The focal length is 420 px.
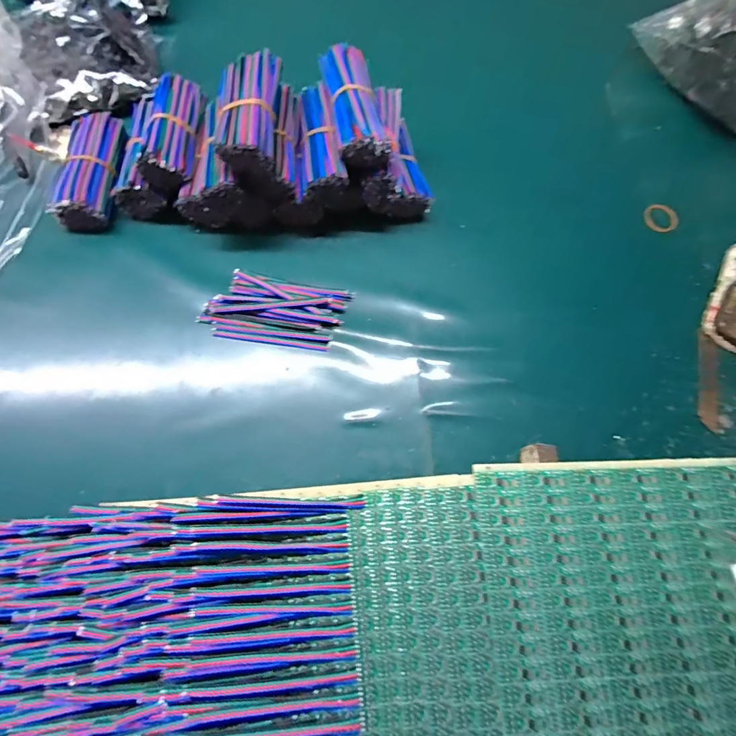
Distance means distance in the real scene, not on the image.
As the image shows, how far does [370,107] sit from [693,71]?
41.5 centimetres

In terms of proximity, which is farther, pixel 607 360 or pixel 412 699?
pixel 607 360

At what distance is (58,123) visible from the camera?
390 millimetres

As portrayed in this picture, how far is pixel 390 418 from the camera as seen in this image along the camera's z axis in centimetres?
34.2

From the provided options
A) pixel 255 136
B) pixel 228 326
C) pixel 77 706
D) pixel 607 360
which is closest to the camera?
pixel 77 706

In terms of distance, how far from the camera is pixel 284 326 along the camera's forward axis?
358mm

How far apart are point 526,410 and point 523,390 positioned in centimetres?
1.7

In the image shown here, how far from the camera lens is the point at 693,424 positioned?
371 millimetres

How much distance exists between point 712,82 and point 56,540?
74.4cm

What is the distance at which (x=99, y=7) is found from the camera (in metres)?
0.38

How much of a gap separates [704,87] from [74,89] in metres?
0.66

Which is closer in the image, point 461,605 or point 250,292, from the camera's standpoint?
point 461,605

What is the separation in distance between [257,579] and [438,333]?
0.23m

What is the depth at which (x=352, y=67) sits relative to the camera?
340 millimetres

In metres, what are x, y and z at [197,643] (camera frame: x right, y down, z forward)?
(-0.099, 0.159, 0.245)

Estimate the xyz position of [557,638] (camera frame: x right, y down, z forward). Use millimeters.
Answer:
(114, 163, 256)

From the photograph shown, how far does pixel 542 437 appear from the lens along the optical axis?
13.88 inches

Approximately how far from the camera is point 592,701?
246mm

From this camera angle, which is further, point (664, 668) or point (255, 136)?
point (255, 136)

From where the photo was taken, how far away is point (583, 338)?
39.6 cm

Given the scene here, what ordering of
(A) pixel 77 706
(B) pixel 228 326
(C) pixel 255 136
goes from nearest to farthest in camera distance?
(A) pixel 77 706 → (C) pixel 255 136 → (B) pixel 228 326

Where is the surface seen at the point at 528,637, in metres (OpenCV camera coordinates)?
(0.096, 0.161, 0.255)

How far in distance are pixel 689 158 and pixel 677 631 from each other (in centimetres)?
57.4
